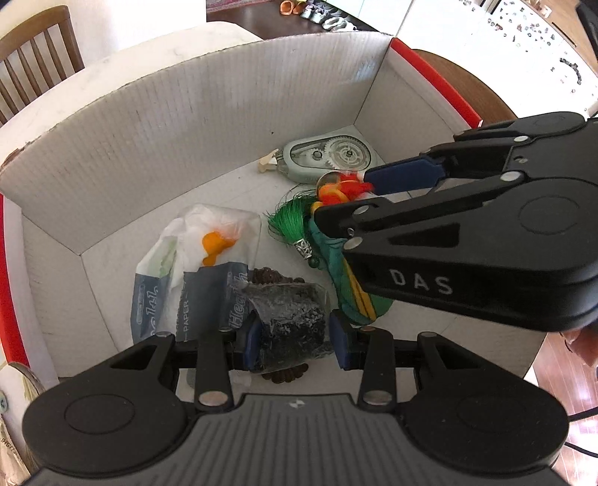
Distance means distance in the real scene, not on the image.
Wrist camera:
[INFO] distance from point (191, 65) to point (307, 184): 127 mm
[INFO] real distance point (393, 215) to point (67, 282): 183 mm
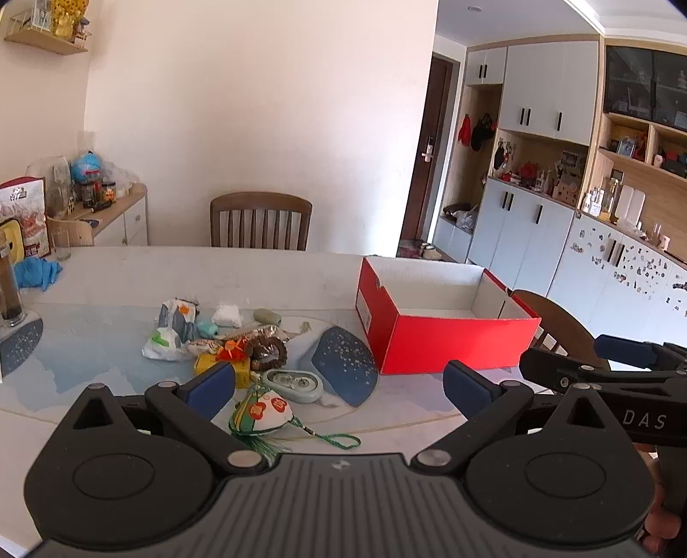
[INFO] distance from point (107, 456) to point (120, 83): 1579 mm
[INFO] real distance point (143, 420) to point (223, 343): 380 mm
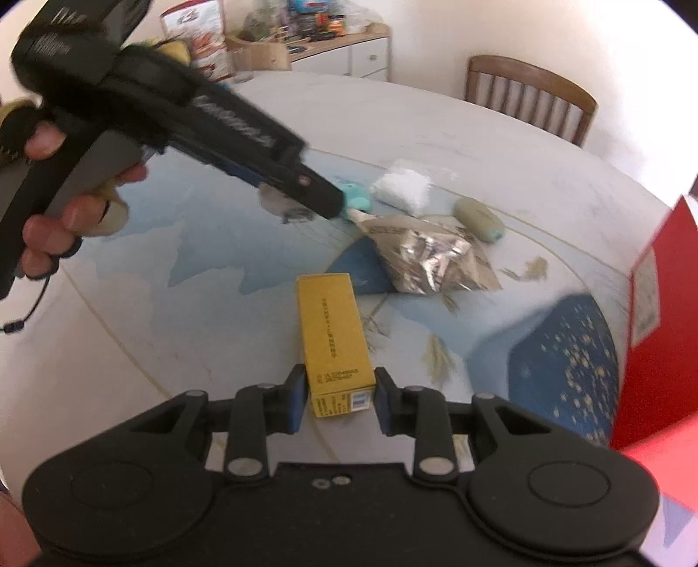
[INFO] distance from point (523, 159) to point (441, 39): 887 mm
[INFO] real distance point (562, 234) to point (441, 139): 200 mm
